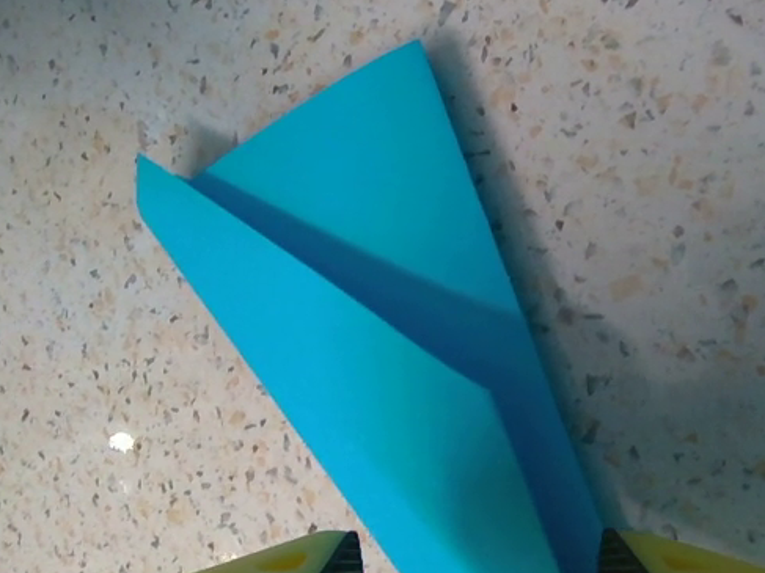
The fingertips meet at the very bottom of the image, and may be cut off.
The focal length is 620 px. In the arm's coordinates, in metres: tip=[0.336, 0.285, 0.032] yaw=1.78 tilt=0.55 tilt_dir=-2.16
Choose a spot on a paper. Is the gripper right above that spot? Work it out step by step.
Paper: at (335, 244)
Where the gripper would land: (513, 526)
Gap right in the image ≈ -0.037 m
Gap up in the image ≈ 0.050 m
Image right, in the arm's axes = (cos(yaw), sin(yaw)) = (cos(1.78), sin(1.78)) = (-0.208, 0.978)
Image up, in the arm's axes = (-sin(yaw), cos(yaw)) = (-0.978, -0.208)
Move = gap right · image right + gap up · image up = -0.037 · (-0.208, 0.978) + 0.050 · (-0.978, -0.208) = (-0.041, -0.047) m
New position = tip + move = (0.336, 0.285) + (-0.041, -0.047) = (0.295, 0.238) m
Length of the move = √((-0.041)² + (-0.047)²) = 0.062 m
Lined up (within 0.02 m)? 0.062 ≥ 0.02, so no
